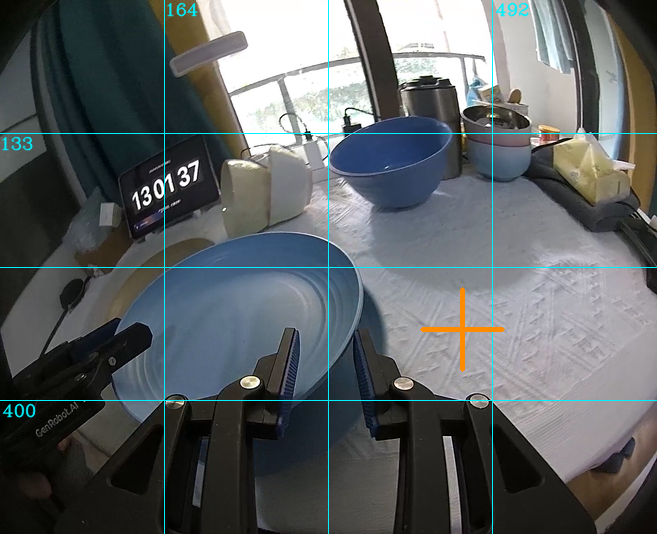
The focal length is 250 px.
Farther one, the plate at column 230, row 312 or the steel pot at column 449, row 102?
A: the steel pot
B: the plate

A

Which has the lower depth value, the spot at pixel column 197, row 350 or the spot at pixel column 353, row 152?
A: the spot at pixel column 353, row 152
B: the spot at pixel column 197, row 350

B

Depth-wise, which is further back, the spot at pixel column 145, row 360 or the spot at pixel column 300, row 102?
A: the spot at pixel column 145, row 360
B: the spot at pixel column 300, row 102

B

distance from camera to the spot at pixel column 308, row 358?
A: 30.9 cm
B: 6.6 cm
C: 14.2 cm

C

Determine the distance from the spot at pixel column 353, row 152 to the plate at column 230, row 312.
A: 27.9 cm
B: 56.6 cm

A

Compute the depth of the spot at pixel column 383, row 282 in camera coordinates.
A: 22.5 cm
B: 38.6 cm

A

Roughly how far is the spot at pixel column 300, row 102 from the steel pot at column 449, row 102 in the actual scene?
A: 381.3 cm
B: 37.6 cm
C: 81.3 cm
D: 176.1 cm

D

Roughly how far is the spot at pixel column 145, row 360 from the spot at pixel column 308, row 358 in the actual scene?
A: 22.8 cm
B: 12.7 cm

B

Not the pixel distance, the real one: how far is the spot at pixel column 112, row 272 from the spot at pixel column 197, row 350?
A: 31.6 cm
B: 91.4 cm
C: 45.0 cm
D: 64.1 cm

C

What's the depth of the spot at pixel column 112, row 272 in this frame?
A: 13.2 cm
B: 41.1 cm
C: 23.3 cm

B

